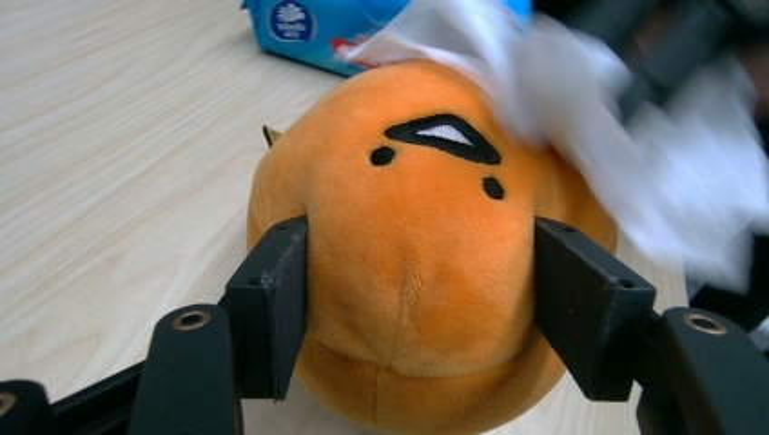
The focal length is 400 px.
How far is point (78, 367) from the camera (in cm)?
14.2
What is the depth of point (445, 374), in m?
0.081
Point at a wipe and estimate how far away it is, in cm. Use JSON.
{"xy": [670, 182], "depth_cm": 9.1}
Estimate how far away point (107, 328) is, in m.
0.153
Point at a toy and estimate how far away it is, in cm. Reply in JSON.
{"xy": [427, 272], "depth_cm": 7.9}
